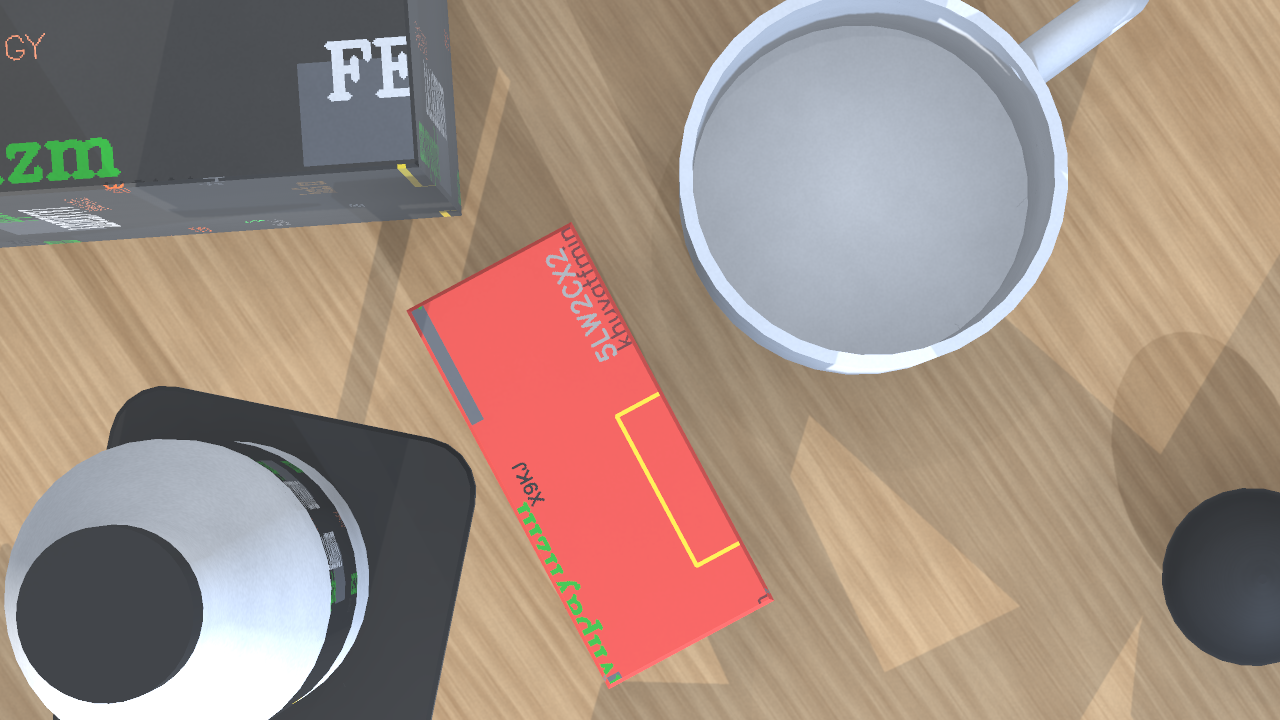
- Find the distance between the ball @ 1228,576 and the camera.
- 113.1 centimetres
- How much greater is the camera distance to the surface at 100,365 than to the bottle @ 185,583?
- 36.7 centimetres
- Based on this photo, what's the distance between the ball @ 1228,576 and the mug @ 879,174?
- 13.2 centimetres
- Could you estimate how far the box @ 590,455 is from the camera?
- 99.0 centimetres
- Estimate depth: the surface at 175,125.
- 97.6 centimetres
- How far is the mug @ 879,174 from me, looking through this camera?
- 117.1 centimetres
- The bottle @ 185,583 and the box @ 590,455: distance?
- 19.4 centimetres
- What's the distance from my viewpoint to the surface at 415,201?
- 109.9 centimetres
